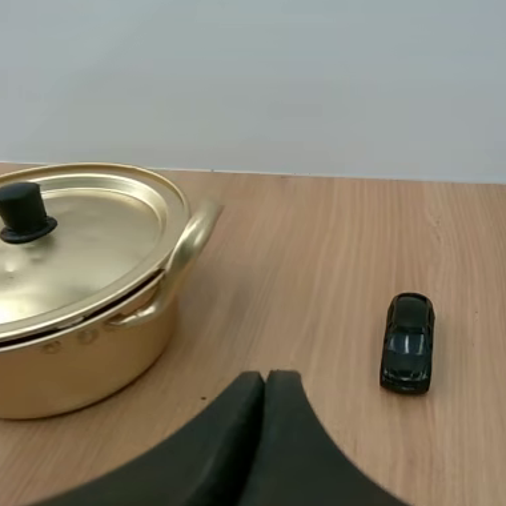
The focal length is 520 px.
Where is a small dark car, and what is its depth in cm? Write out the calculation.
Position in the image: (408, 341)
Edge pixels: (384, 340), (431, 345)
Size in the image = √((431 − 384)² + (345 − 340)²) = 47 px
True size ≈ 2.6 cm
Depth = focal length × true size / size in the image = 520 × 2.6 / 47 = 28.8 cm
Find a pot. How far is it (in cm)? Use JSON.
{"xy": [40, 274], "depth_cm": 25.0}
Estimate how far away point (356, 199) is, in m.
0.454
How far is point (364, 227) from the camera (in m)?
0.416
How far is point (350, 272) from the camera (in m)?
0.367
